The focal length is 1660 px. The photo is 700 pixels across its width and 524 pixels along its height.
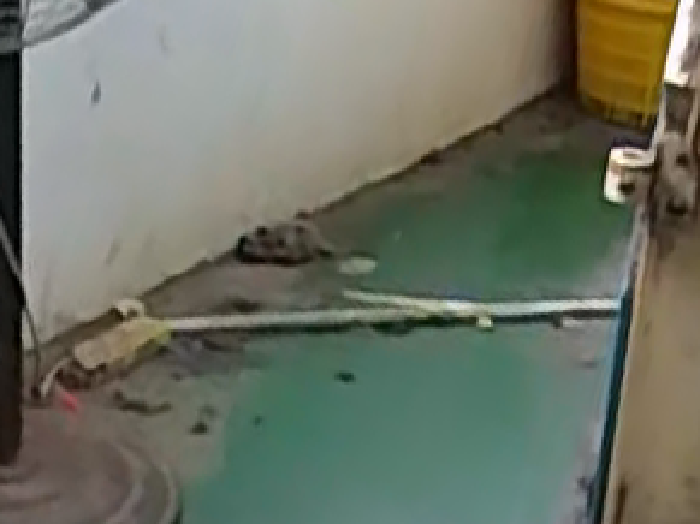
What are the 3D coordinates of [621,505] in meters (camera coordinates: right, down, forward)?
(0.282, 0.254, 1.760)

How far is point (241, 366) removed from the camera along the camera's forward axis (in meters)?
2.421

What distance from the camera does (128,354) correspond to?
2.484 meters

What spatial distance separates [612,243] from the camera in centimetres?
271.4

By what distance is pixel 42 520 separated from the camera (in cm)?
195.2

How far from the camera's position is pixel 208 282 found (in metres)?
2.972

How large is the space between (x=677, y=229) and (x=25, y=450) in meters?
0.870

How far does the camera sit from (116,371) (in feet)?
8.032

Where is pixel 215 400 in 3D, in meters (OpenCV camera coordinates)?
(-0.192, 0.196, 2.357)

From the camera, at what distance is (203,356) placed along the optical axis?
8.120 ft

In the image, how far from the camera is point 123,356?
97.69 inches

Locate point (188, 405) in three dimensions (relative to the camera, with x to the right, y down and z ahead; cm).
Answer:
(-22.9, 20.3, 235.7)

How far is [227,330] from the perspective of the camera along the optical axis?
259.9 cm

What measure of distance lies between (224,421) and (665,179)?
2.900 feet
